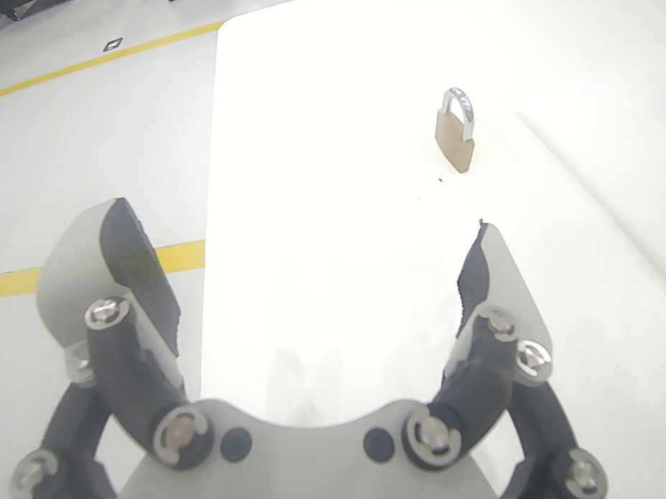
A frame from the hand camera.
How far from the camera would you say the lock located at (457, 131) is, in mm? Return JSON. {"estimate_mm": 260}
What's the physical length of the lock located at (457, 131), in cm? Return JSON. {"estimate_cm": 6.4}
